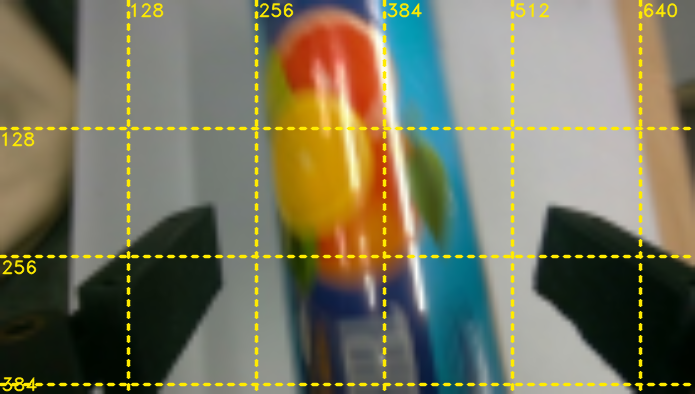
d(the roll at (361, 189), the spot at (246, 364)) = 18.3 cm
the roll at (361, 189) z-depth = 10.5 cm
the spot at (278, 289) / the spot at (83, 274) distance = 11.9 cm
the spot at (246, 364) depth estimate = 23.2 cm
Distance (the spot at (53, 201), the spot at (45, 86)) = 9.1 cm
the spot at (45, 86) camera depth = 27.7 cm
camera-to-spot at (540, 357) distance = 29.1 cm
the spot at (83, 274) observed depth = 21.7 cm
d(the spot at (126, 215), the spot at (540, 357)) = 32.9 cm
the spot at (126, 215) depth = 22.9 cm
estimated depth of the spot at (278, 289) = 24.6 cm
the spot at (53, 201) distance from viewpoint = 26.8 cm
